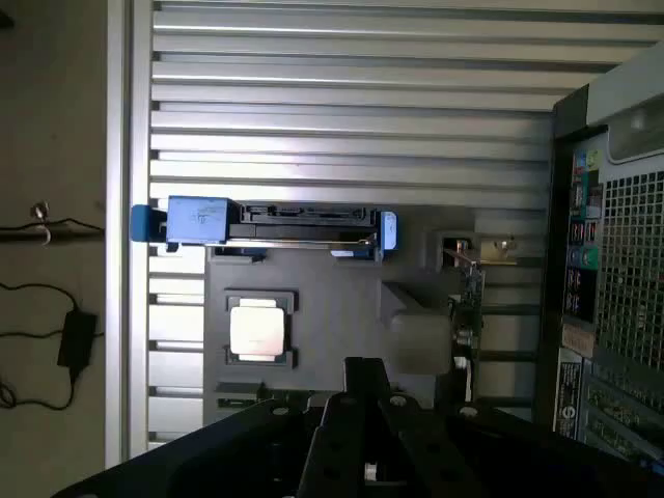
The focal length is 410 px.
est. distance the ram located at (241,392) to the spot at (400,340) (millimetres): 174
est. distance the spot at (619,101) to the spot at (500,287) (millimetres): 155
est. distance the spot at (191,286) to the spot at (621,273) (millimetres): 312
est. distance the spot at (304,316) to the spot at (523,211) (millimetres): 198
more remote of the spot at (621,273) and the spot at (523,211): spot at (523,211)
camera depth of the ram located at (241,392) (millimetres): 315
